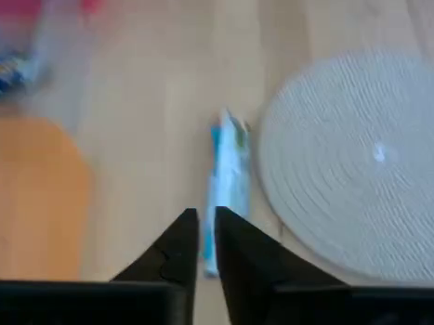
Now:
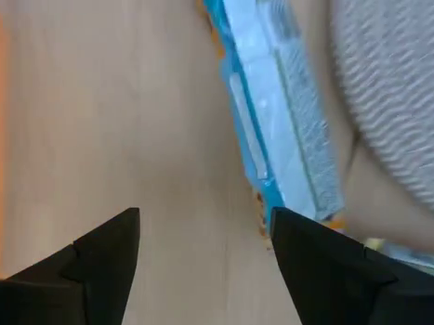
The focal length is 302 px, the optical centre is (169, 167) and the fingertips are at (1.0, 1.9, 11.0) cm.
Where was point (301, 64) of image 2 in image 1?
[244, 183]
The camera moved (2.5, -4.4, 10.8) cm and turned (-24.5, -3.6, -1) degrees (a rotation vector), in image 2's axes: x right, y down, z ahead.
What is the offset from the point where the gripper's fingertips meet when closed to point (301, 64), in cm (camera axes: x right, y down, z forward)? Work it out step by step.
Match in image 1: (244, 183)
Lens distortion: small
With the camera's turn undone = (244, 183) rotated by (24.5, 3.6, 1) degrees = (272, 49)
Shift in x = 272 − 301 = -29 px
Pixels from centre = 272 − 169 = 103 px
Depth = (focal length × move right − pixels from centre × move ahead) / shift = (302 × 2.5 − 103 × 10.8) / (-29) = (755 − 1112.4) / (-29) = -357.4 / (-29) = 12.3 cm
Right of the camera = (x − centre x) × depth / focal length = (301 − 169) × 12.3 / 302 = 5.4 cm
Down from the camera = (y − centre y) × depth / focal length = (64 − 167) × 12.3 / 302 = -4.2 cm
From the fingertips = (right, down, depth) − fingertips = (5.4, -4.2, 12.3) − (1.0, 1.9, 11.0) = (4.4, -6.1, 1.3) cm
Between the fingers? no
